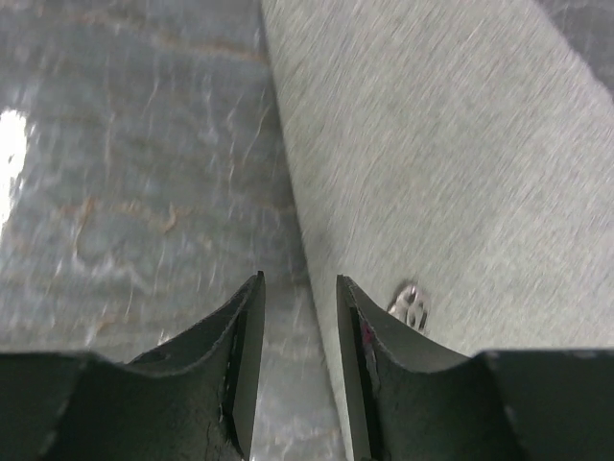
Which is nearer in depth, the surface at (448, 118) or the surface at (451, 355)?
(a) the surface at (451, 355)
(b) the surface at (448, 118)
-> (a) the surface at (451, 355)
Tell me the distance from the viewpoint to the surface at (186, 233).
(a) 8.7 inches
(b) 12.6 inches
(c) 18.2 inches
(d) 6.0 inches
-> (d) 6.0 inches
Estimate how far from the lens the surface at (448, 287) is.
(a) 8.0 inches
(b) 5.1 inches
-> (a) 8.0 inches
